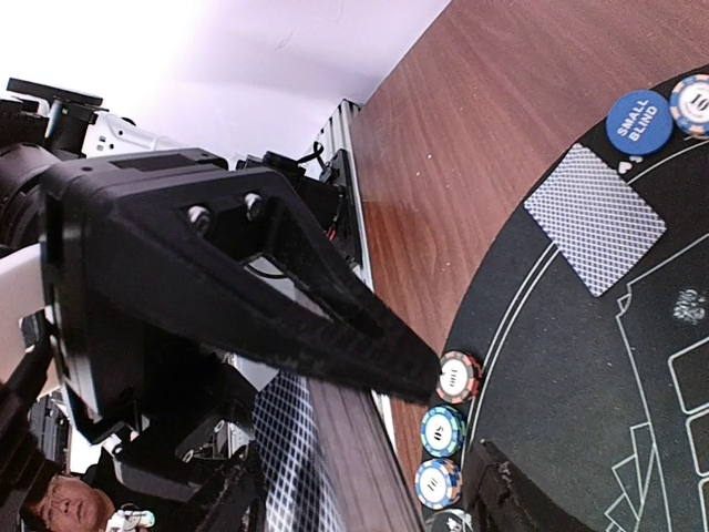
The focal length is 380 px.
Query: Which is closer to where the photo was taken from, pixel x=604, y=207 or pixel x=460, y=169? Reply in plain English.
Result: The nearer one is pixel x=604, y=207.
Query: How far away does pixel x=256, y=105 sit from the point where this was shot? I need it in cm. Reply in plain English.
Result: The depth is 59cm.
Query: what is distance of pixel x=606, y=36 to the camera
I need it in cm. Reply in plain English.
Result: It's about 21cm away.
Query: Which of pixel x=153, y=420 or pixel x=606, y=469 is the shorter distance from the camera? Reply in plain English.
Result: pixel x=153, y=420
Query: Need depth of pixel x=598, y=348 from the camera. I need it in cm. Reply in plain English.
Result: That's 19cm.
